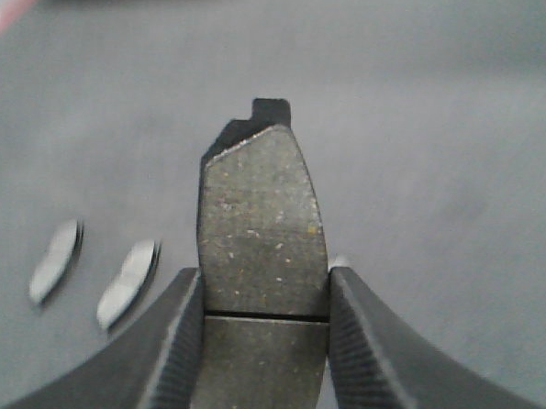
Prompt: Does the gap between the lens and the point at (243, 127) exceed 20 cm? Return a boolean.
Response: false

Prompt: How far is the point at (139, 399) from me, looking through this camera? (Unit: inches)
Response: 2.6

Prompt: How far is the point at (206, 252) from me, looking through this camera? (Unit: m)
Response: 0.120

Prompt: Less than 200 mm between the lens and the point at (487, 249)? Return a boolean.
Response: false

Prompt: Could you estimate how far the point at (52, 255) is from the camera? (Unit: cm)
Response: 54.7

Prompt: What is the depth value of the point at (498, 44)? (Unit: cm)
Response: 64.2

